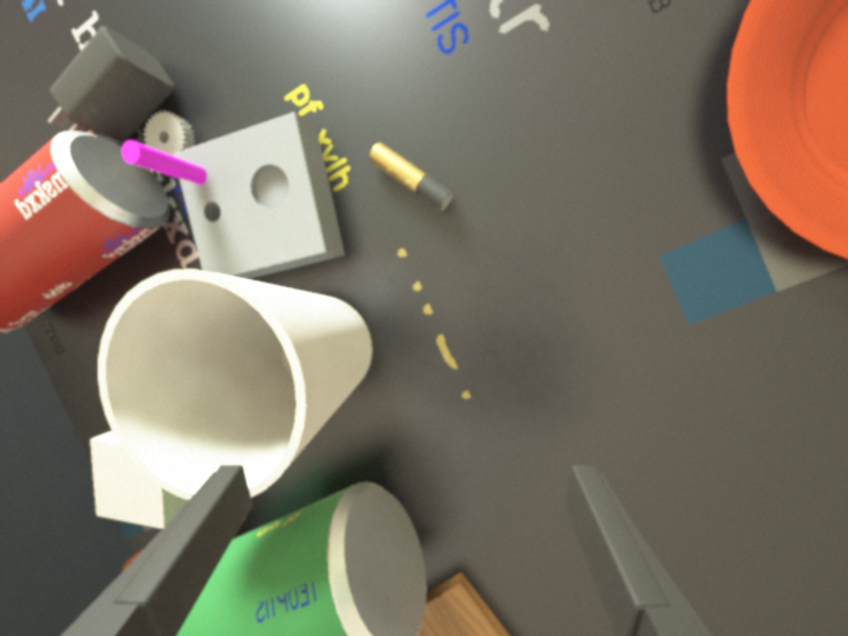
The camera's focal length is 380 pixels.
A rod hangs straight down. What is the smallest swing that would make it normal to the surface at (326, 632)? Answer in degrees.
5
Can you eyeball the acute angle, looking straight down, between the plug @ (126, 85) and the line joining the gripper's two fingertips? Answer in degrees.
35
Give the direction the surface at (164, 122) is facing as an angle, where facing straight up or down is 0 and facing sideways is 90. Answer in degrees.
0
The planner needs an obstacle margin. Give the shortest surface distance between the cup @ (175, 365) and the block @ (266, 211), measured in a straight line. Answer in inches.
0.6
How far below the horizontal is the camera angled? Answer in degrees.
76
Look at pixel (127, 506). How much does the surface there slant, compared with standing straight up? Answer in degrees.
90
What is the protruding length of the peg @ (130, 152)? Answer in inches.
1.4
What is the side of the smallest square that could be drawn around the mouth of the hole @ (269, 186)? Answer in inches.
0.8
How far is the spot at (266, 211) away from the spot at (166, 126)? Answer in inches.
3.4
